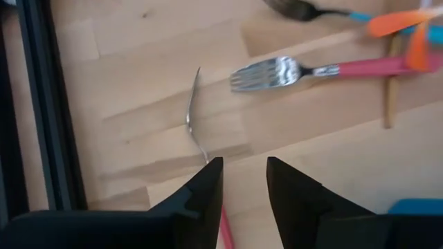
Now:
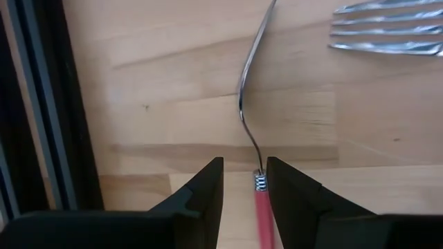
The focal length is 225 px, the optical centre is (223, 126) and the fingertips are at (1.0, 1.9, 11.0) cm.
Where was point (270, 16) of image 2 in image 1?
[198, 78]
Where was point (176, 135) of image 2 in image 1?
[149, 157]
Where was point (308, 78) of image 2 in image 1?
[224, 108]
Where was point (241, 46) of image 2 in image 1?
[184, 96]
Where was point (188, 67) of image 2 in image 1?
[154, 112]
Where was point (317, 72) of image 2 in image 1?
[228, 104]
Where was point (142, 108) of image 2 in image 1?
[124, 143]
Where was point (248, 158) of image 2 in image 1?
[199, 162]
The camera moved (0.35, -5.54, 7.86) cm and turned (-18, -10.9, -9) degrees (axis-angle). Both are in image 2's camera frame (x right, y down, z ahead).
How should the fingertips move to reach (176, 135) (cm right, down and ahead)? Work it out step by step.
Same point in image 1: (149, 157)
Lens distortion: small
Corrected for the turn = (149, 157) rotated by (18, 10.9, 9) degrees = (195, 78)
Shift in y = 78 − 135 = -57 px
Pixels from centre = 78 − 126 = -48 px
Depth = (focal length × move down − pixels from centre × move ahead) ÷ shift = (225 × (-5.54) − (-48) × 7.86) ÷ (-57) = (-1246.5 − (-377.28)) ÷ (-57) = -869.22 ÷ (-57) = 15.2 cm
Right of the camera = (x − centre x) × depth ÷ focal length = (176 − 223) × 15.2 ÷ 225 = -3.2 cm
Down from the camera = (y − centre y) × depth ÷ focal length = (135 − 126) × 15.2 ÷ 225 = 0.6 cm
From the fingertips = (right, down, depth) − fingertips = (-3.2, 0.6, 15.2) − (1.0, 1.9, 11.0) = (-4.2, -1.3, 4.2) cm
Between the fingers? no
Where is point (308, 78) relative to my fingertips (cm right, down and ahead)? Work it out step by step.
Same point in image 1: (224, 108)
Lens distortion: small
Corrected for the turn = (224, 108) rotated by (18, 10.9, 9) degrees = (279, 35)
Shift in y = 35 − 78 = -43 px
Pixels from centre = 35 − 126 = -91 px
Depth = (focal length × move down − pixels from centre × move ahead) ÷ shift = (225 × (-5.54) − (-91) × 7.86) ÷ (-43) = (-1246.5 − (-715.26)) ÷ (-43) = -531.24 ÷ (-43) = 12.4 cm
Right of the camera = (x − centre x) × depth ÷ focal length = (308 − 223) × 12.4 ÷ 225 = 4.7 cm
Down from the camera = (y − centre y) × depth ÷ focal length = (78 − 126) × 12.4 ÷ 225 = -2.6 cm
From the fingertips = (right, down, depth) − fingertips = (4.7, -2.6, 12.4) − (1.0, 1.9, 11.0) = (3.7, -4.5, 1.4) cm
Between the fingers? no
